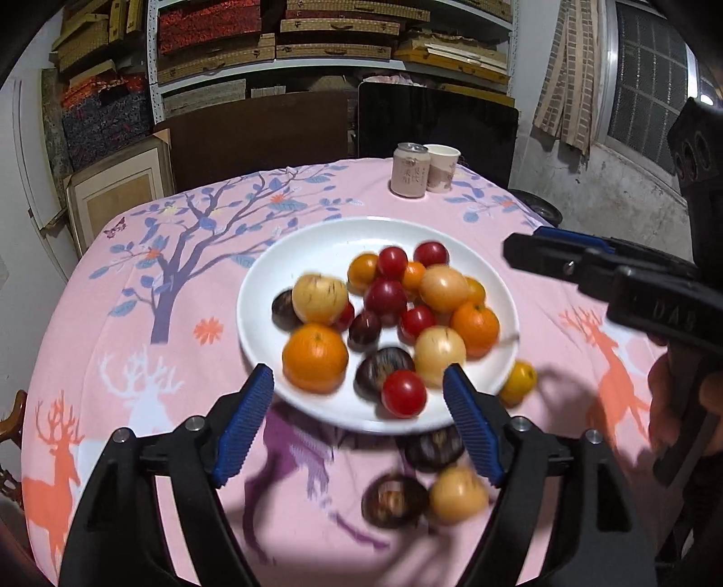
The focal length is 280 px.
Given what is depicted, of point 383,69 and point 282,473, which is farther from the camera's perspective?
point 383,69

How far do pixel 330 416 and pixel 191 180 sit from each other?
50.43 inches

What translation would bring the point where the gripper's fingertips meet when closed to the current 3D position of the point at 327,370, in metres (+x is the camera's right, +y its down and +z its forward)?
(-0.019, 0.014, 0.050)

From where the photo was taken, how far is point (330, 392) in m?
0.195

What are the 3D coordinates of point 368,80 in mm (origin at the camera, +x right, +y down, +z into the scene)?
(54, -1043, 1035)

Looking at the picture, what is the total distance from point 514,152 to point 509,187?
0.815ft

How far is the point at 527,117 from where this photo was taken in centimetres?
119.4

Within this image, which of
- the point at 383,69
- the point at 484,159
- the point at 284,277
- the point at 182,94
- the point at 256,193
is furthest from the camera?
the point at 484,159

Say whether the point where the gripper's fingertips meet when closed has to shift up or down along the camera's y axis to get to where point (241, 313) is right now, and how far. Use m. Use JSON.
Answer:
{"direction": "up", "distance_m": 0.022}

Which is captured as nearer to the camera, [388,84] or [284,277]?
[284,277]

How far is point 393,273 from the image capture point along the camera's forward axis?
239 mm

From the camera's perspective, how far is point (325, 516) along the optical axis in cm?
14.1

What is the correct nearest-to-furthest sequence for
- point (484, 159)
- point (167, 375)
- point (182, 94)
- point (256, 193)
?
point (167, 375), point (256, 193), point (182, 94), point (484, 159)

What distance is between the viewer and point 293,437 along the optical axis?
7.11 inches

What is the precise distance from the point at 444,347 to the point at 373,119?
47.34 inches

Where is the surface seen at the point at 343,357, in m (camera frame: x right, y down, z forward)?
(-0.010, 0.041, 0.188)

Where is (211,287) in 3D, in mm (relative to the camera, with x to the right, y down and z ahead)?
(-164, -11, 282)

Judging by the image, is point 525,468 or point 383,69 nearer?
point 525,468

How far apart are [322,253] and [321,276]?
4.82 inches

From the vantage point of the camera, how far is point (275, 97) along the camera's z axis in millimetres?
949

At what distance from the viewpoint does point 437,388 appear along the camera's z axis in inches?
7.91

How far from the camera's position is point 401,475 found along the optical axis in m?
0.152

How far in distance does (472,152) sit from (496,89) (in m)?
0.491

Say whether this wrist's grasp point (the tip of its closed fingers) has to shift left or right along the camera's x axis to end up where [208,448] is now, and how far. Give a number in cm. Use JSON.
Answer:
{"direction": "left", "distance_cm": 4.4}

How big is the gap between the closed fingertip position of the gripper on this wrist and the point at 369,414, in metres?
0.070

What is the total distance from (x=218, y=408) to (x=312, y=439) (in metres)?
0.118

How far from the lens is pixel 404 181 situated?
1.466ft
